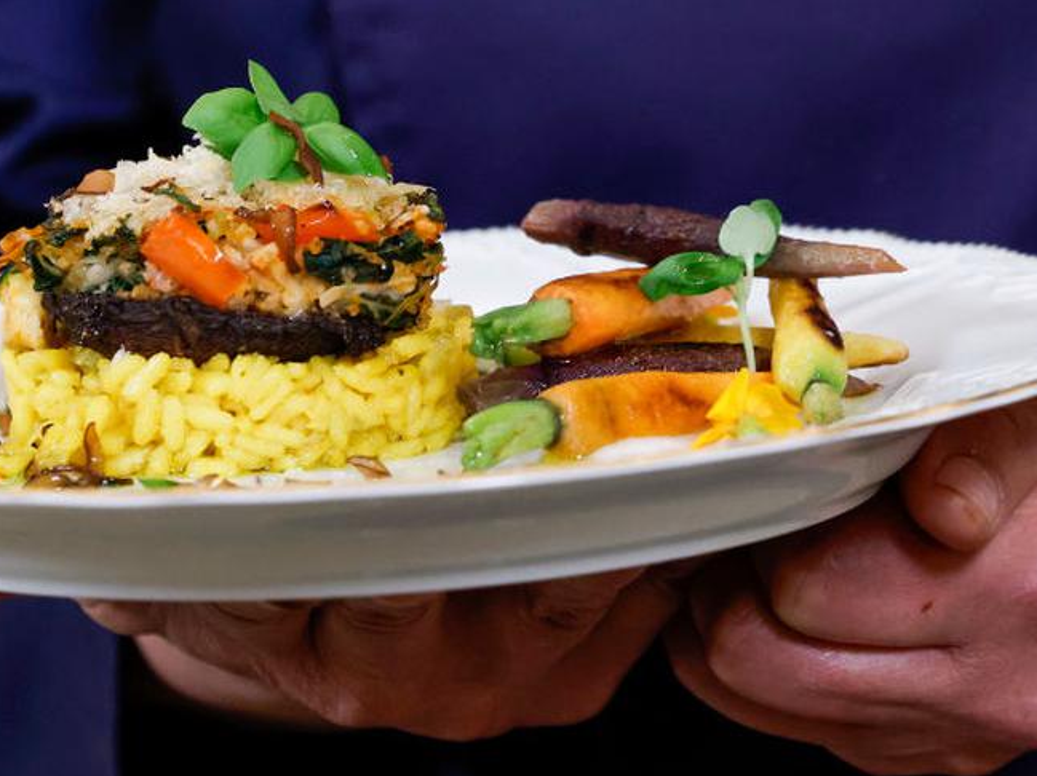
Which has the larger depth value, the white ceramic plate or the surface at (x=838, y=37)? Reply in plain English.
My answer is the surface at (x=838, y=37).
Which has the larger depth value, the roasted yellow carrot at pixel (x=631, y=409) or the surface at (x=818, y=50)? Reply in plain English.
My answer is the surface at (x=818, y=50).
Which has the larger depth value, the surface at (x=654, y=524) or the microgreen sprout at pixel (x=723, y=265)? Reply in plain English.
My answer is the microgreen sprout at pixel (x=723, y=265).
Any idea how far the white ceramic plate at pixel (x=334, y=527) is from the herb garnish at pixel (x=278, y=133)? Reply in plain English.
About 5.1 inches apart.
